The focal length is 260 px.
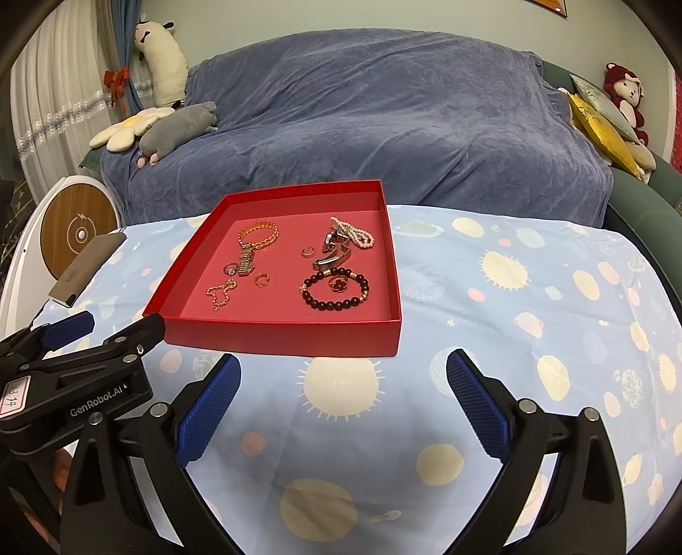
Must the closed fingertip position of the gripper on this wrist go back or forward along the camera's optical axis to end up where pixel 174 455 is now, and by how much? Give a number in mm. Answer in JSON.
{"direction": "back", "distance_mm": 85}

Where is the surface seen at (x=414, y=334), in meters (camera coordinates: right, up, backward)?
(0.066, -0.051, -0.224)

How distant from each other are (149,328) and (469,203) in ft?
2.730

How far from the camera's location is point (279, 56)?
0.973m

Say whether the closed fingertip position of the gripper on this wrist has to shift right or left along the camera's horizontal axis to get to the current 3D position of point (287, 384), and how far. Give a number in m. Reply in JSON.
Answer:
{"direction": "left", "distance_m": 0.045}

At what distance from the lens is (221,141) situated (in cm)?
85.9

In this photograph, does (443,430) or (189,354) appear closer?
(443,430)

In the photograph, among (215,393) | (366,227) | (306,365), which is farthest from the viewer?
(366,227)

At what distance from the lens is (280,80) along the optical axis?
3.160 feet

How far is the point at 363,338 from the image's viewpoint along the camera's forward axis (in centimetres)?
19.0

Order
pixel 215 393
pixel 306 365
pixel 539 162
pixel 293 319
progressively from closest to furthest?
1. pixel 215 393
2. pixel 306 365
3. pixel 293 319
4. pixel 539 162

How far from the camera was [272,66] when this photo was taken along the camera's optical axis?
994 millimetres

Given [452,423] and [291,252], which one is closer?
[452,423]

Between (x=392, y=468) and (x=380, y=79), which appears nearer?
(x=392, y=468)

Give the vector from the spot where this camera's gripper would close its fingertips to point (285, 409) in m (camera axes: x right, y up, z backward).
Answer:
(-0.045, -0.067, -0.054)

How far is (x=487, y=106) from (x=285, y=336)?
1.207m

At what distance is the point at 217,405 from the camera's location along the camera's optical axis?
0.079m

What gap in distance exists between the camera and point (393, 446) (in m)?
0.156

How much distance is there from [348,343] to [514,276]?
0.707ft

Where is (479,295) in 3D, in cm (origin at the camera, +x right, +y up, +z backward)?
(14.4, -1.9, -24.7)

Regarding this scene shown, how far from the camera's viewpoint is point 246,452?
0.156 m

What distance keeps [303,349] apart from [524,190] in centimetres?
84.6

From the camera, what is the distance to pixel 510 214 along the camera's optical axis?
705 mm

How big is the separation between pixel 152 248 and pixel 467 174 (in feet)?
2.704

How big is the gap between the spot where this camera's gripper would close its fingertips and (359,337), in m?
0.063

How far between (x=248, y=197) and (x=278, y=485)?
367mm

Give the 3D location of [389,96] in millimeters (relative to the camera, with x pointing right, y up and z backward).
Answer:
(202, 754, -897)
